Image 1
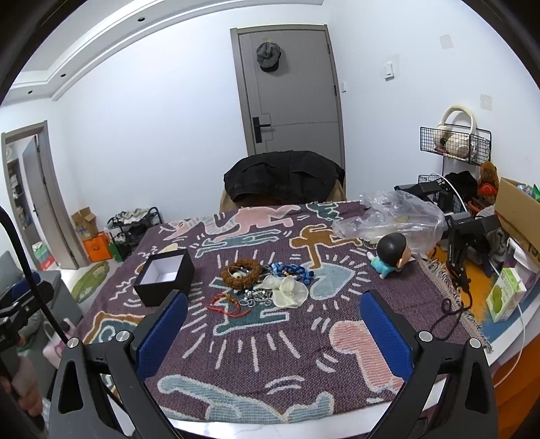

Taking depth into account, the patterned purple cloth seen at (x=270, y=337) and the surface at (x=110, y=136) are 2.38 m apart.
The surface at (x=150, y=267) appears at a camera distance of 0.42 m.
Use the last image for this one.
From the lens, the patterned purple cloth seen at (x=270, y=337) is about 0.29 m away.
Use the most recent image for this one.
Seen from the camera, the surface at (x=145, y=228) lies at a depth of 1.83 m.
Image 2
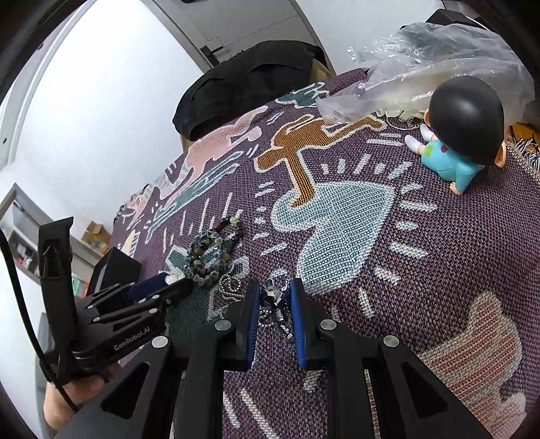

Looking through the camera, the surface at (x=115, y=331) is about 0.11 m away.
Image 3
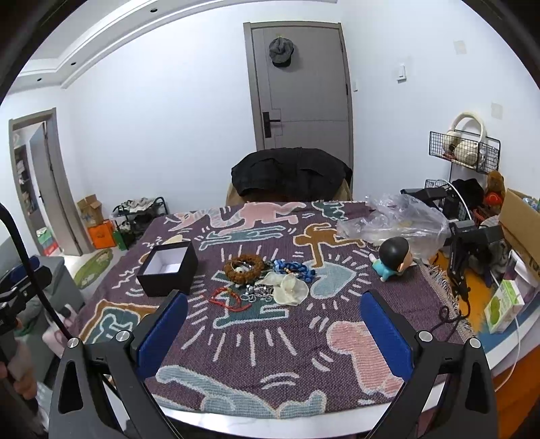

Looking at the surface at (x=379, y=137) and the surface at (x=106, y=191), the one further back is the surface at (x=106, y=191).
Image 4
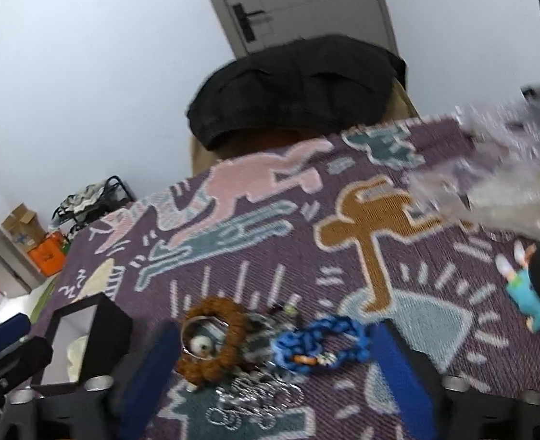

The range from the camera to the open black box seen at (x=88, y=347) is 0.23 m.
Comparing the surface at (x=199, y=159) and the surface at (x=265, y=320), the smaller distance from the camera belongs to the surface at (x=265, y=320).
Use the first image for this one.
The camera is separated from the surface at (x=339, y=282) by 0.37 m.
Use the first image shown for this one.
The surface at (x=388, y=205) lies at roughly 0.48 m from the camera.
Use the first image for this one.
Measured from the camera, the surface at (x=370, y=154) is 1.30 m away.
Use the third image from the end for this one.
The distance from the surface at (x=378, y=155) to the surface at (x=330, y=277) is 0.13 m.
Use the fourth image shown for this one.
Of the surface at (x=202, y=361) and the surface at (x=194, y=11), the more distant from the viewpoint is the surface at (x=194, y=11).
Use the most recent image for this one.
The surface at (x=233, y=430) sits 0.19 m from the camera.
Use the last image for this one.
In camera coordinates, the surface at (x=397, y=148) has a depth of 0.40 m.
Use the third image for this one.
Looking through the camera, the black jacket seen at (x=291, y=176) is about 0.83 m away.
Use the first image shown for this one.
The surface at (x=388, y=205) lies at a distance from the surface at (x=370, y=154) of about 1.04 m.
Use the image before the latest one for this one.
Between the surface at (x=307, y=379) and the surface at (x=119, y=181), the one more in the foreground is the surface at (x=307, y=379).
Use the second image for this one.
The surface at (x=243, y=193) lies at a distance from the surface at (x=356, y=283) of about 0.17 m.
